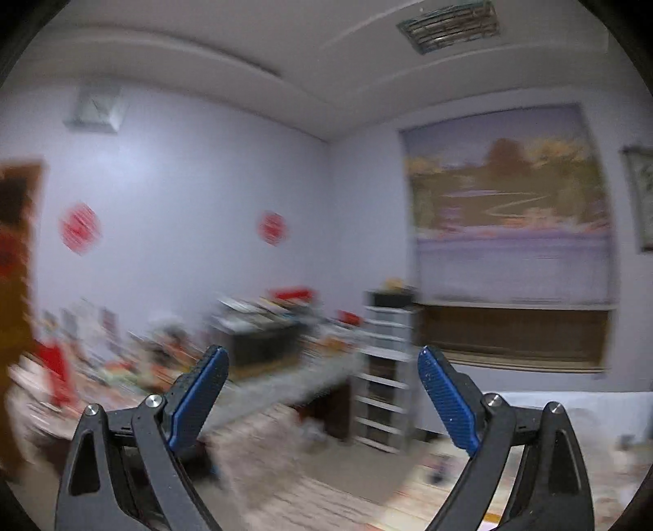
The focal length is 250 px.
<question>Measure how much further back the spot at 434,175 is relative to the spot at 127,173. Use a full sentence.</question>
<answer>Compared with the spot at 127,173, the spot at 434,175 is farther from the lens by 0.48 m.</answer>
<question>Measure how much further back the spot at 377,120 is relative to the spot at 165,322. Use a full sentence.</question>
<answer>Compared with the spot at 165,322, the spot at 377,120 is farther from the lens by 0.67 m.</answer>
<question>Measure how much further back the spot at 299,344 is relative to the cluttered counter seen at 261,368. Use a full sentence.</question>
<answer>Compared with the cluttered counter seen at 261,368, the spot at 299,344 is farther from the lens by 0.20 m.</answer>
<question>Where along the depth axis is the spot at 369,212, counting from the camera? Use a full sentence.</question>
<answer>In camera coordinates, the spot at 369,212 has a depth of 2.04 m.</answer>
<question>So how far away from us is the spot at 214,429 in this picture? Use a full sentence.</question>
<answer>From the lens, the spot at 214,429 is about 0.80 m away.</answer>
